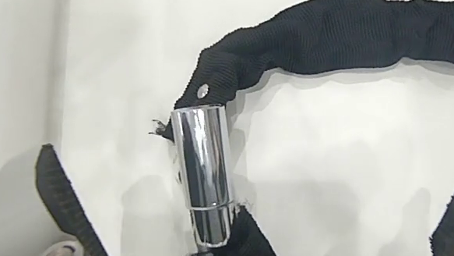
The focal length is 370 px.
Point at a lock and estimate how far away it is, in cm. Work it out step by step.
Location: (202, 179)
Edge pixels: (197, 106), (214, 247)
Span in the image = √((214 − 197)² + (247 − 106)²) = 142 px
True span ≈ 4.9 cm
Depth = focal length × true span / span in the image = 370 × 4.9 / 142 = 12.8 cm
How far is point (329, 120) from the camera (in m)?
0.17
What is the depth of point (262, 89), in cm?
17.5
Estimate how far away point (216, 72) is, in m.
0.16
